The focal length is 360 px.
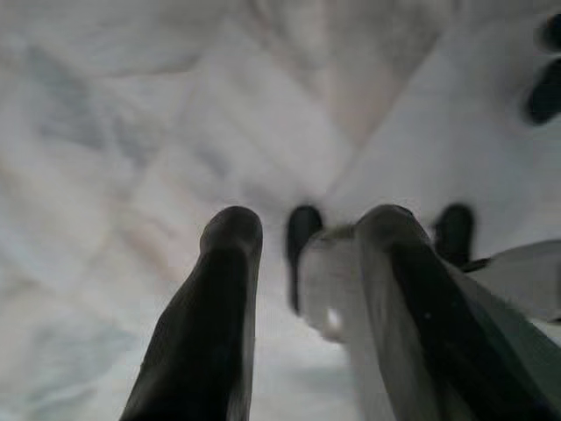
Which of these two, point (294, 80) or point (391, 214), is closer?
point (391, 214)

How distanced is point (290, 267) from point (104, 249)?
30.5 cm

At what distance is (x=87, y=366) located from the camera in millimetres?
593

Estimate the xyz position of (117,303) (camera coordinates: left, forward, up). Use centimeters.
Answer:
(27.7, 58.8, -15.3)

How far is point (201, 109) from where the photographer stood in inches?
21.19

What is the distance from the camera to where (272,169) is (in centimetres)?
56.3

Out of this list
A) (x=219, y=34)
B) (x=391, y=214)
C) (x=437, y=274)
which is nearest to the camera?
(x=437, y=274)

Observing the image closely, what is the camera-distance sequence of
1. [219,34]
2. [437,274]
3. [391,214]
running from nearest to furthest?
[437,274], [391,214], [219,34]

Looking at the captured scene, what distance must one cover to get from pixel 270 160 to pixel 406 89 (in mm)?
241

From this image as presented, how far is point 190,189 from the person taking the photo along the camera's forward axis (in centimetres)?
56.5

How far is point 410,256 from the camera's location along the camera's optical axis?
7.3 centimetres

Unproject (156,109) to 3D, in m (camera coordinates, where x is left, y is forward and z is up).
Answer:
(0.193, 0.534, 0.157)

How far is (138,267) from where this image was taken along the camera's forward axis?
0.584 meters

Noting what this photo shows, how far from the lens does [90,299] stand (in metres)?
0.582

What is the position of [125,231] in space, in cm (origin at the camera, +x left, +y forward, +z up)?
(25.6, 57.1, -3.1)

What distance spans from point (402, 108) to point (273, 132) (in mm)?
210

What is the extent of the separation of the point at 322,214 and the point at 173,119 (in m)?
0.277

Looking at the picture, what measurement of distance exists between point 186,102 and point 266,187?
17.8 centimetres

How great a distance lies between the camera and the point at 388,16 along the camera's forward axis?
52.0cm

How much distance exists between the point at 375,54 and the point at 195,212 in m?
0.373

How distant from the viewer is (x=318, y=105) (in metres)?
0.548

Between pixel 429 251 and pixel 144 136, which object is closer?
pixel 429 251
